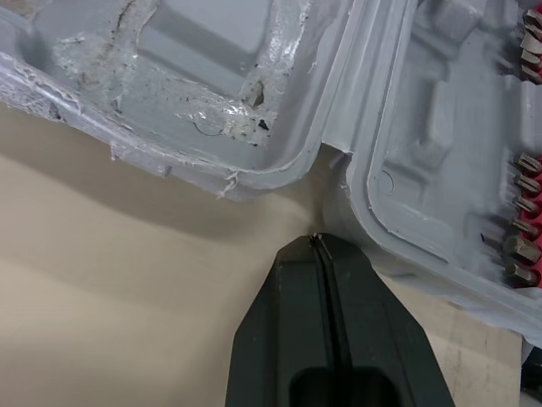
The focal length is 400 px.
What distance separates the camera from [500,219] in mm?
120

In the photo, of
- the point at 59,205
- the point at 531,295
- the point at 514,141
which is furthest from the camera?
the point at 514,141

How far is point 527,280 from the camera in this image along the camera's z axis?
112mm

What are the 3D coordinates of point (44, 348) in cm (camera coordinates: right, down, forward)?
(-4.4, 2.8, 7.6)

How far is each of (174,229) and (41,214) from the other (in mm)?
27

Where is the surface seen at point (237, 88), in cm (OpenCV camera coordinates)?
(-0.9, -2.9, 10.2)

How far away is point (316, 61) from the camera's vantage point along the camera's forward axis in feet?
0.34

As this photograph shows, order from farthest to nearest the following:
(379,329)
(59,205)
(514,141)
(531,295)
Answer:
(514,141) > (531,295) > (59,205) > (379,329)

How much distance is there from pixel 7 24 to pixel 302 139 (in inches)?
2.46

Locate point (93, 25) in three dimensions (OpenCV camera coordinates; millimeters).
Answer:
(-41, -41, 92)

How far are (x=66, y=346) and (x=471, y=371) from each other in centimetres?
10.3

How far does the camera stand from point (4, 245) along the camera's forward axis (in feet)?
0.26

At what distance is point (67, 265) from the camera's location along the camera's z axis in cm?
8.2

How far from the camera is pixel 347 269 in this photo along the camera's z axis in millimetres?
78

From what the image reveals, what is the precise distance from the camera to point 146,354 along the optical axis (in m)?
0.08

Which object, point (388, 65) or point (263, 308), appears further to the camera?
point (388, 65)

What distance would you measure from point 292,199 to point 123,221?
3.9 centimetres

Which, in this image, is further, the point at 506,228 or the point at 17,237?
the point at 506,228

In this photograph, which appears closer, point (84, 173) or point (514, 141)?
point (84, 173)

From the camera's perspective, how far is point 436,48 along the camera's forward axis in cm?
13.4

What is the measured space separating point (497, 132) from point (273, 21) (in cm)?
8.5

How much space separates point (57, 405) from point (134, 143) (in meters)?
0.05

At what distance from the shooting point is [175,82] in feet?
0.32
